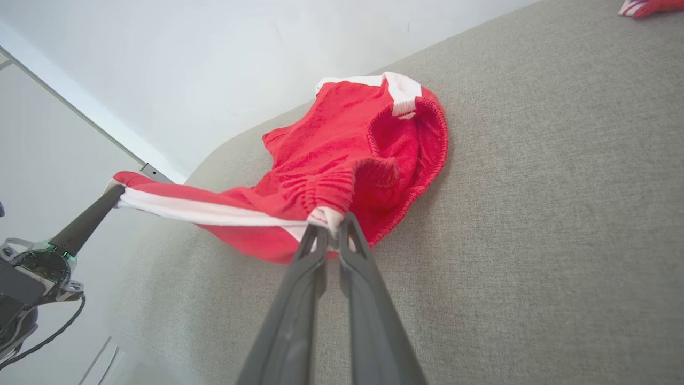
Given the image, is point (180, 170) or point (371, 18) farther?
point (180, 170)

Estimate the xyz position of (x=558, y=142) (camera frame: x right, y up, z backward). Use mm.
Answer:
(146, 47, -172)

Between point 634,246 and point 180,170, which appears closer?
point 634,246

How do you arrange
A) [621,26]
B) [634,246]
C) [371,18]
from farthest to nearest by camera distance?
1. [371,18]
2. [621,26]
3. [634,246]

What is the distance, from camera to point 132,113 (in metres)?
0.970

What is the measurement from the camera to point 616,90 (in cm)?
17.2

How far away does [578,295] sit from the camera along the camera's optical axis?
0.418ft

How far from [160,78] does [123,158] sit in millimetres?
589

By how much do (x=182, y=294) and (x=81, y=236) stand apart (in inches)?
4.72

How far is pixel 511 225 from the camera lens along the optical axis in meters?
0.161

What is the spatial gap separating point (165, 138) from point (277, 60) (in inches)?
25.44

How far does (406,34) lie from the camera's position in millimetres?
550

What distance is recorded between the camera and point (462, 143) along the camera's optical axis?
0.214 meters

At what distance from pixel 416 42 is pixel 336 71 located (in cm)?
19.5

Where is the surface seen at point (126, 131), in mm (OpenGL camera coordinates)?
(-891, 334, -1068)

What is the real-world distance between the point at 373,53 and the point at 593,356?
0.645 metres

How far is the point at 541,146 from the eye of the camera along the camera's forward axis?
177 millimetres

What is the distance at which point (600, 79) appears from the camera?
0.605ft

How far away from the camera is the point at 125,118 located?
39.56 inches

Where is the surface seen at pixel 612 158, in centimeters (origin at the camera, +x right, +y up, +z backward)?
(16.2, 3.2, -15.0)

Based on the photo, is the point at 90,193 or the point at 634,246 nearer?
the point at 634,246

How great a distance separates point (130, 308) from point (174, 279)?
0.102 meters

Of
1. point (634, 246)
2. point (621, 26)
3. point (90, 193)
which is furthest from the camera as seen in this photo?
point (90, 193)
